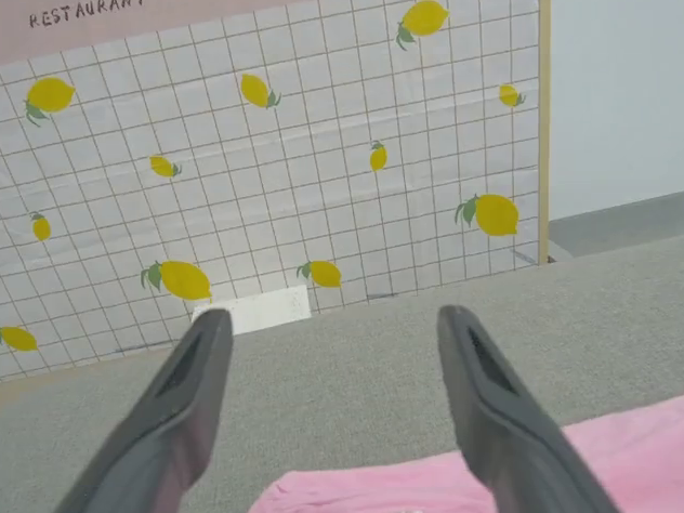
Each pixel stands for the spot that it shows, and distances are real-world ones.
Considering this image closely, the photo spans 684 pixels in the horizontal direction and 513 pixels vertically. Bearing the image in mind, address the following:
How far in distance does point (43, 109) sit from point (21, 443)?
23.88 inches

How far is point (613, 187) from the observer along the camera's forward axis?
1.246m

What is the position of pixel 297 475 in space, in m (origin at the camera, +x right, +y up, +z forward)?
(-0.023, -0.111, 0.261)

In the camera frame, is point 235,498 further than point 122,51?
No

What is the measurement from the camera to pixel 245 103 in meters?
0.860

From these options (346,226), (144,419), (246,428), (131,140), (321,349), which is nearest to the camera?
(144,419)

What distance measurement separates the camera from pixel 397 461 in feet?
0.999

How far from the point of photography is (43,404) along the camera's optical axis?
0.434 m

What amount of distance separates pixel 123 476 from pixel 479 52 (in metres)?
0.930

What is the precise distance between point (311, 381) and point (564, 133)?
0.996m

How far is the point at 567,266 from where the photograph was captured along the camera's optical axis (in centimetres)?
49.4

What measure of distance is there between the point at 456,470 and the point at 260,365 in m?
0.204

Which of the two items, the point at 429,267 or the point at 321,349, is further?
the point at 429,267

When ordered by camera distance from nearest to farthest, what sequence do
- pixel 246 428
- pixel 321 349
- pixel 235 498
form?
pixel 235 498 → pixel 246 428 → pixel 321 349

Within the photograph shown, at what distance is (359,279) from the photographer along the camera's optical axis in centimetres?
102.6

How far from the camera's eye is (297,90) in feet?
2.838

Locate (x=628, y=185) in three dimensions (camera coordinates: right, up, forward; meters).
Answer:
(0.652, 0.162, 1.250)

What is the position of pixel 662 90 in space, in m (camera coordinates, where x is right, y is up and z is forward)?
(0.679, 0.353, 1.167)

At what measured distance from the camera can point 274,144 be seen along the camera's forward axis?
89.4cm

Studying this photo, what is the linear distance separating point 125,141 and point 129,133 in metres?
0.015

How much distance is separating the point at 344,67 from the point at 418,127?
0.160 m

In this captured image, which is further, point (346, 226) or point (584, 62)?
point (584, 62)

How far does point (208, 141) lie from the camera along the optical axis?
875mm
